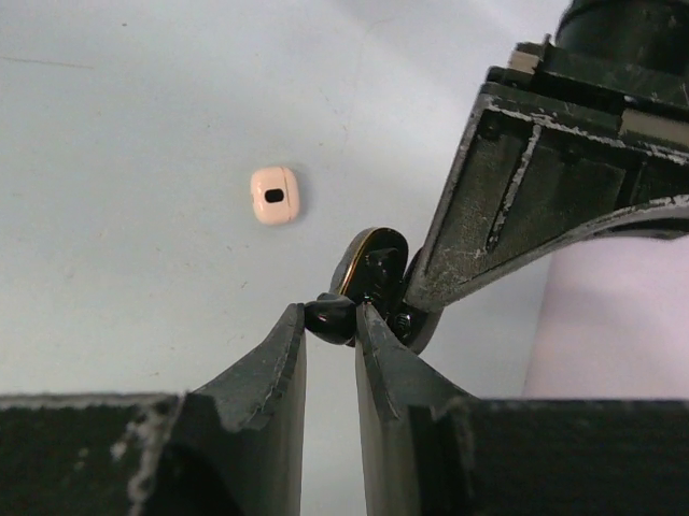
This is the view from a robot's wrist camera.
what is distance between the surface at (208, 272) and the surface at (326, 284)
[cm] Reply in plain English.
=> Around 12.6cm, point to point.
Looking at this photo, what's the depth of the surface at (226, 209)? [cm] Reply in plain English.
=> Roughly 42.4cm from the viewpoint.
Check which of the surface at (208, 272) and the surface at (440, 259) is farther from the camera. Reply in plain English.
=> The more distant is the surface at (208, 272).
